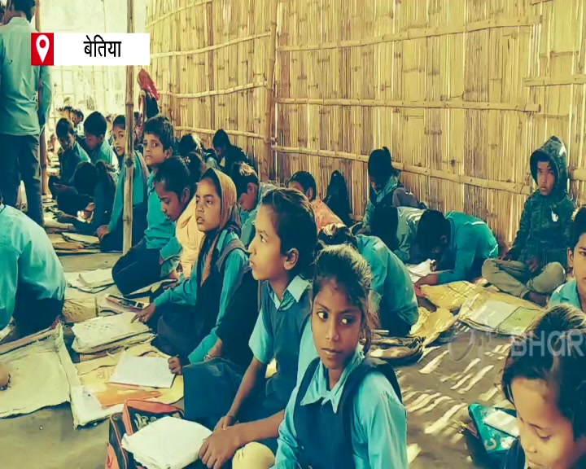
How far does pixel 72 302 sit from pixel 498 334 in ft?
7.48

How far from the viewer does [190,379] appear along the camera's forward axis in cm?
248

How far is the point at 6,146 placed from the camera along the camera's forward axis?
201 inches

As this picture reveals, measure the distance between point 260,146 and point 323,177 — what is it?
1.39 m

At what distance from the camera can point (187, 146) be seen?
21.3 ft

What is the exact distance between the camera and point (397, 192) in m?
5.48

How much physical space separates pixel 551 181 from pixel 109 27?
1154 centimetres

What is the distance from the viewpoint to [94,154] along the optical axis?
7070mm

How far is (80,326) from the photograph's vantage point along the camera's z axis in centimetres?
366

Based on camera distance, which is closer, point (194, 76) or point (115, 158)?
point (115, 158)

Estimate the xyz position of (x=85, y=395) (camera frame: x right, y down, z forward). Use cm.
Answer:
(-84, 65, 301)

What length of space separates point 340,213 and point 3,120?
2713mm

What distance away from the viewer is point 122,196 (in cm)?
530

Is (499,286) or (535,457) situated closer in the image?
(535,457)

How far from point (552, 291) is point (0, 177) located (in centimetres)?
364

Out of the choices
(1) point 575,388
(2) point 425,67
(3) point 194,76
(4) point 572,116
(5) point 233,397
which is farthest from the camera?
(3) point 194,76

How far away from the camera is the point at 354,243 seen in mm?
3262

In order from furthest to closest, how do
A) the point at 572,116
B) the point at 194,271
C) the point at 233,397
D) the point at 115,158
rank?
1. the point at 115,158
2. the point at 572,116
3. the point at 194,271
4. the point at 233,397

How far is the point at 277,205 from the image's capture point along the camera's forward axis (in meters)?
2.29

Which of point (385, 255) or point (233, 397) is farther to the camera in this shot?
point (385, 255)

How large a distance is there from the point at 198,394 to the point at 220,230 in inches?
34.1

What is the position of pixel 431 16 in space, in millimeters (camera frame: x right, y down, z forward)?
(1004, -1574, 5398)

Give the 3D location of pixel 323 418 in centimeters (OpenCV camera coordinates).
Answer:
(7, 44, 179)
